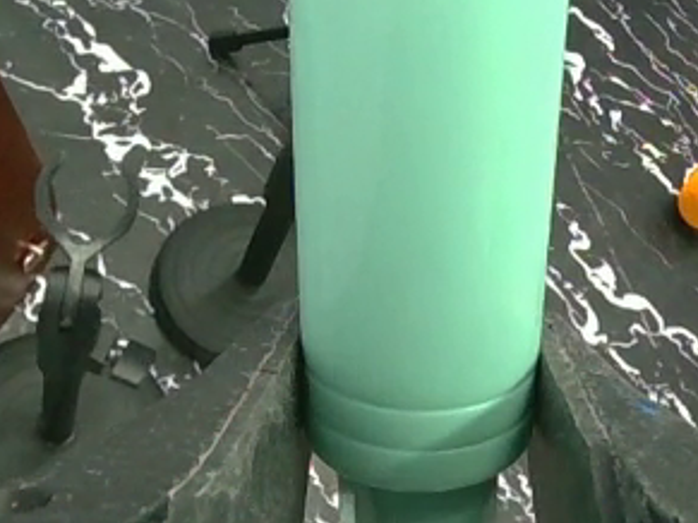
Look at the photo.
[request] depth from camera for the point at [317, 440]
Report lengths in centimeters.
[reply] About 12.9 cm.
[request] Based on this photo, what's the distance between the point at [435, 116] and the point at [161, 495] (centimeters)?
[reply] About 4.9 cm.
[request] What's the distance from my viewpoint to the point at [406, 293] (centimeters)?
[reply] About 11.2 cm.
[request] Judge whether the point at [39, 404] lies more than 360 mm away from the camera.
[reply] Yes.
